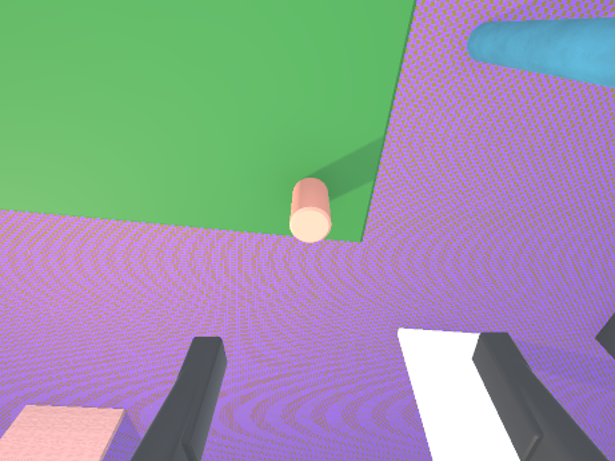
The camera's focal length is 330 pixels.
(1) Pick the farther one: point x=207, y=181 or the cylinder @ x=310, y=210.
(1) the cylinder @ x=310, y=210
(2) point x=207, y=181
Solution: 2
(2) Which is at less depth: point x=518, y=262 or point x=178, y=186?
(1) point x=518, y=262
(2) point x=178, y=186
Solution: 2
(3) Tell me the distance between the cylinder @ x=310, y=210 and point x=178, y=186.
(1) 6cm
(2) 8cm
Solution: 2
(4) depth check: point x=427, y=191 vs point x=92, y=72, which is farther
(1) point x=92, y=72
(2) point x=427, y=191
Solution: 2
